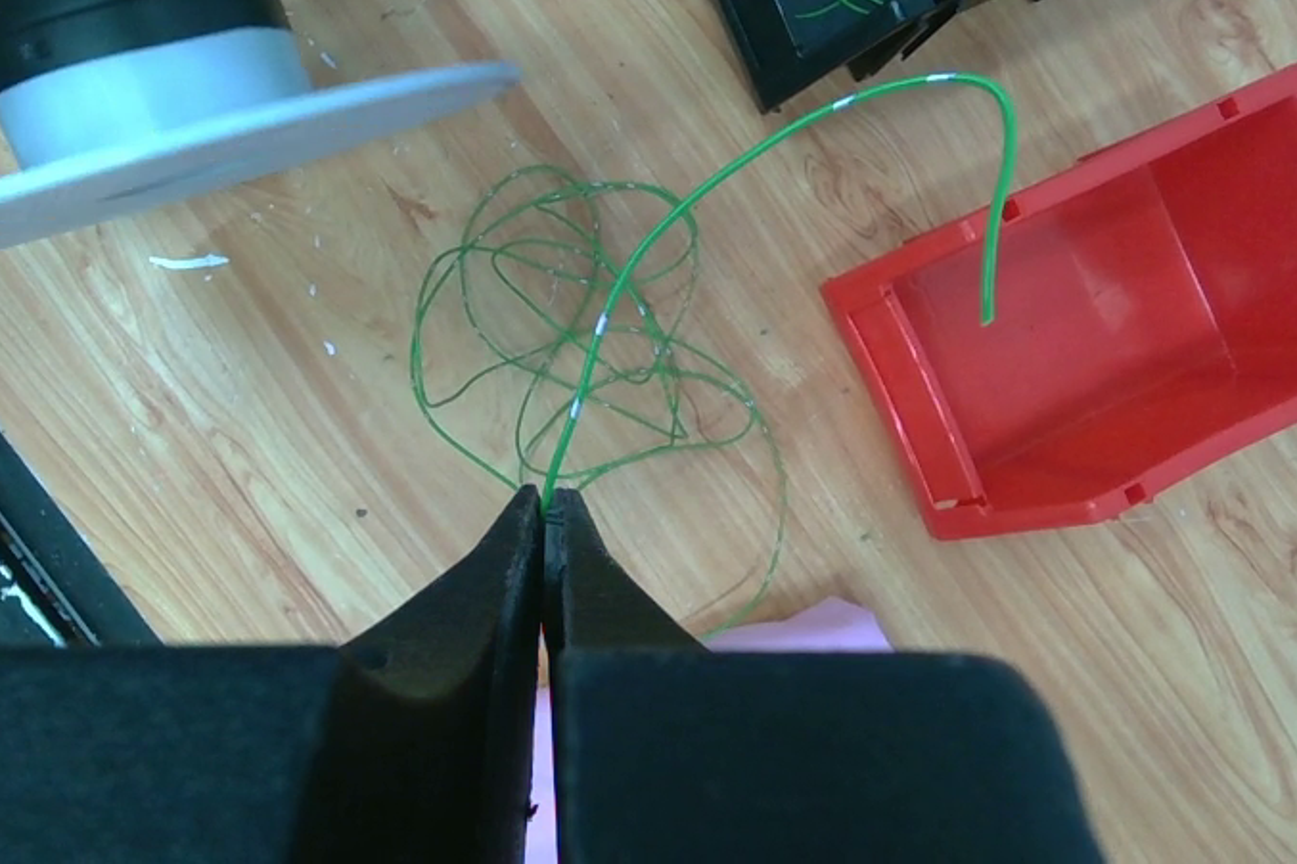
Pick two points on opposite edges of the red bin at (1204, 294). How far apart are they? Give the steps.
True size: about 11.9 cm
Opposite edges: (1064, 173), (1199, 470)
Apparent size = sqrt((1199 - 1064)^2 + (470 - 173)^2) = 326 px
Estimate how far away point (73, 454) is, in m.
0.36
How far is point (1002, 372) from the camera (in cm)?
37.2
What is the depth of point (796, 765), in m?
0.03
